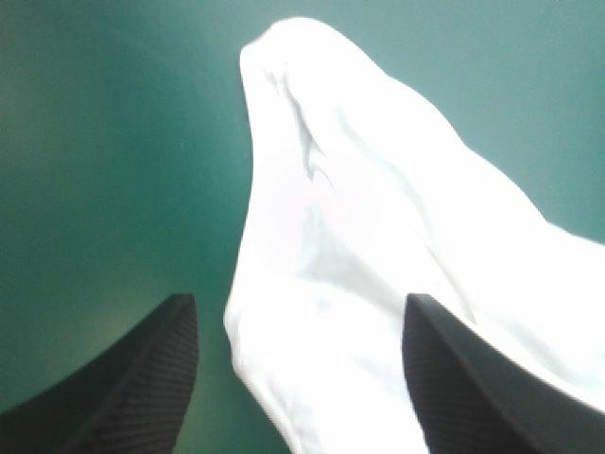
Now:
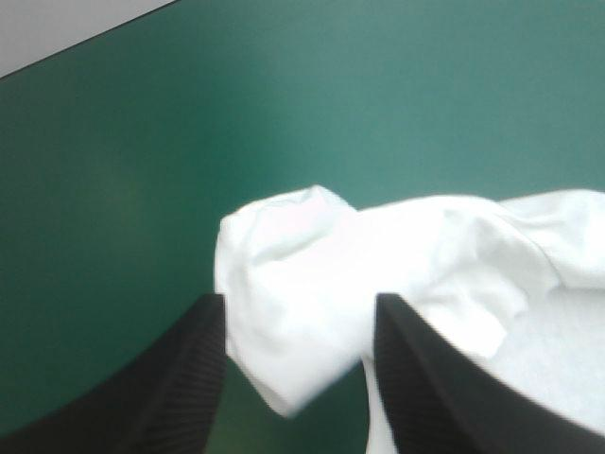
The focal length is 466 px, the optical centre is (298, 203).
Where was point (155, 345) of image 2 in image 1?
on the gripper
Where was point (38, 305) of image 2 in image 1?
out of view
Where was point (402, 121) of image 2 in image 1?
out of view
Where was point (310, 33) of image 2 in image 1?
out of view
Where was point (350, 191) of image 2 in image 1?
out of view
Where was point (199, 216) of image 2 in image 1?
out of view
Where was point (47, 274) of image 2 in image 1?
out of view
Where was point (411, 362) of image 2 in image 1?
on the gripper
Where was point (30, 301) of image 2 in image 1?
out of view
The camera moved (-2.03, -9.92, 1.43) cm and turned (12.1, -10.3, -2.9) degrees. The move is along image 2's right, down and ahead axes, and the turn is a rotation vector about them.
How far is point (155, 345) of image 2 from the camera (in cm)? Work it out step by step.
Same point in image 1: it moves with the camera, so can't triangulate
Depth by eye ≈ 9.0 cm
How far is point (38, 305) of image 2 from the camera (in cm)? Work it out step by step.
Same point in image 1: out of view, so can't triangulate
Depth by eye ≈ 30.7 cm
